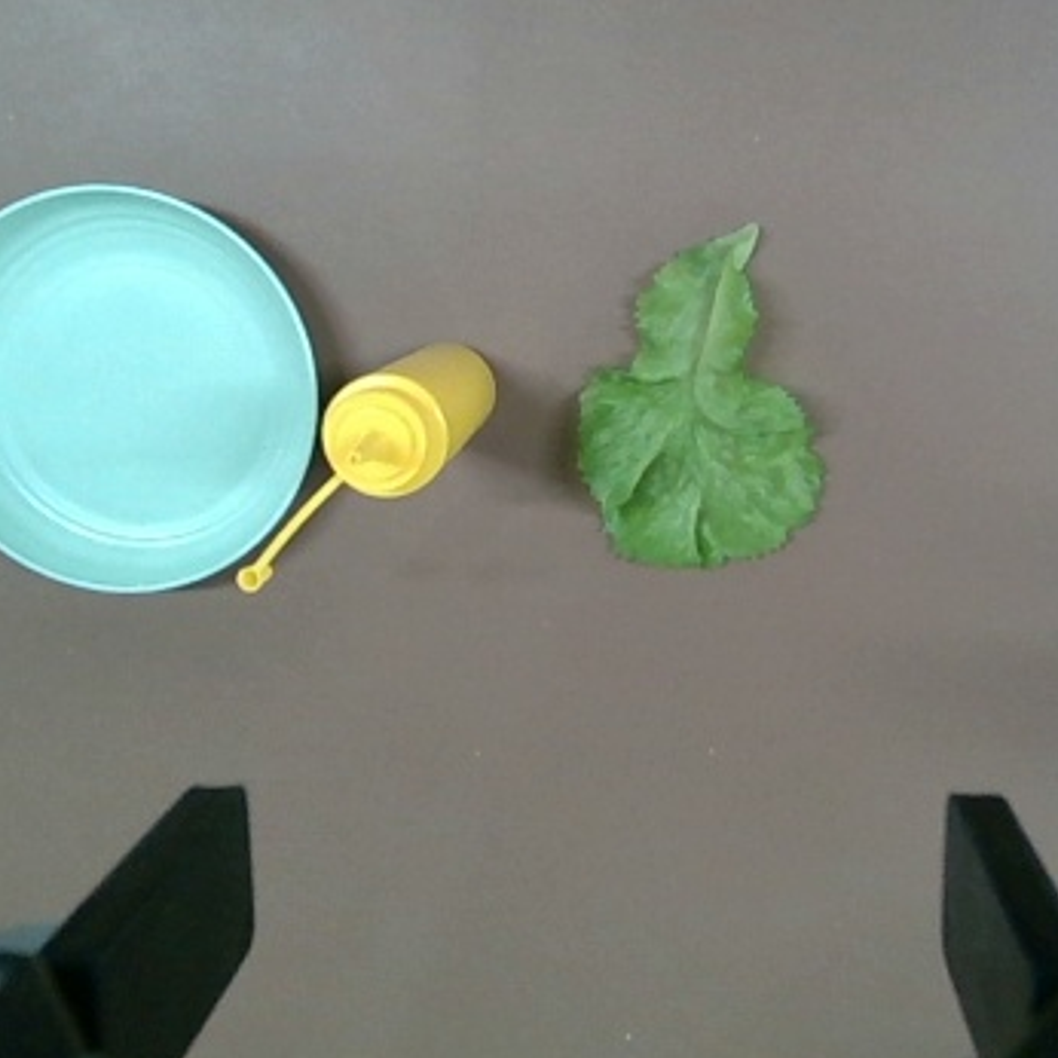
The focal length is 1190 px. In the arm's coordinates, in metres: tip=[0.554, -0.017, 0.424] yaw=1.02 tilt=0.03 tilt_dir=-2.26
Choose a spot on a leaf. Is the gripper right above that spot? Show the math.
Leaf: pixel (695, 454)
Going straight down, the gripper lands at: (679, 418)
Error right in the image ~ 0.007 m
Error up in the image ~ -0.018 m
Image right, in the arm's axes = (cos(yaw), sin(yaw)) = (cos(1.02), sin(1.02)) = (0.523, 0.852)
Image up, in the arm's axes = (-sin(yaw), cos(yaw)) = (-0.852, 0.523)
Move = error right * image right + error up * image up = 0.007 * (0.523, 0.852) + (-0.018) * (-0.852, 0.523) = (0.019, -0.003) m
New position = tip + move = (0.554, -0.017) + (0.019, -0.003) = (0.573, -0.020) m
Distance to move = sqrt(0.019**2 + (-0.003)**2) = 0.019 m
Lined up (within 0.02 m)? 0.019 < 0.02, so yes
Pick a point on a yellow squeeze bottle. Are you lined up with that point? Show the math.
Yellow squeeze bottle: pixel (405, 417)
Going straight down, the gripper lands at: (679, 418)
Error right in the image ~ -0.098 m
Error up in the image ~ 0.020 m
Image right, in the arm's axes = (cos(yaw), sin(yaw)) = (cos(1.02), sin(1.02)) = (0.523, 0.852)
Image up, in the arm's axes = (-sin(yaw), cos(yaw)) = (-0.852, 0.523)
Move = error right * image right + error up * image up = -0.098 * (0.523, 0.852) + 0.020 * (-0.852, 0.523) = (-0.068, -0.073) m
New position = tip + move = (0.554, -0.017) + (-0.068, -0.073) = (0.486, -0.090) m
Distance to move = sqrt((-0.068)**2 + (-0.073)**2) = 0.100 m
Lined up (within 0.02 m)? 0.100 >= 0.02, so no
